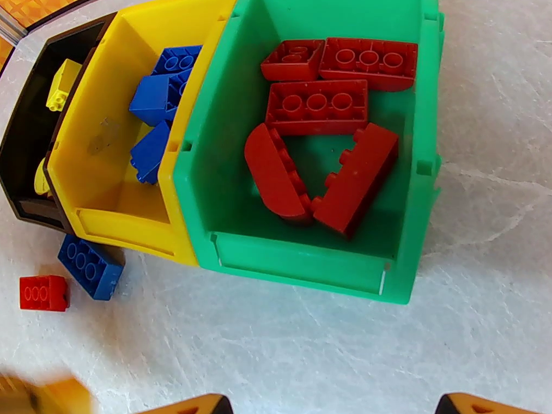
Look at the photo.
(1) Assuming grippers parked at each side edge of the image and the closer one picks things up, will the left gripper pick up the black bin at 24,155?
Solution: Yes.
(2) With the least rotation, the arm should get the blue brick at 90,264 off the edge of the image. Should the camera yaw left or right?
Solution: Right.
